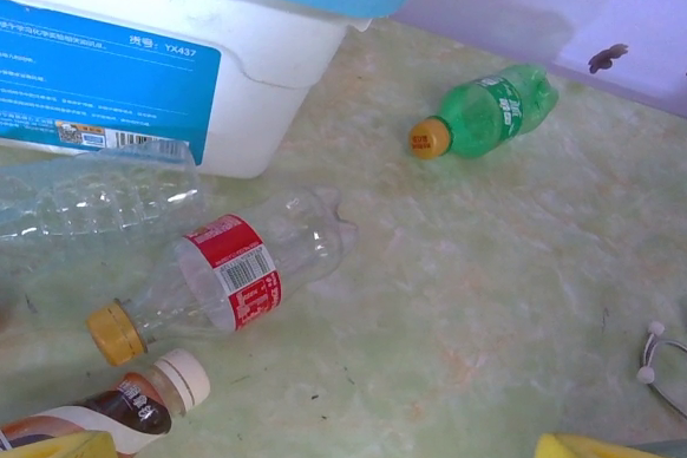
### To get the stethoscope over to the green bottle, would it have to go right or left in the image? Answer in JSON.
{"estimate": "left"}

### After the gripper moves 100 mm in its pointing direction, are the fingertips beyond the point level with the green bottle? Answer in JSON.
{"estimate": false}

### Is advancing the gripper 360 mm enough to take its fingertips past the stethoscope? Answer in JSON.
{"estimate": true}

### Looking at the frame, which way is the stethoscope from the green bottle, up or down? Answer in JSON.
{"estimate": "down"}

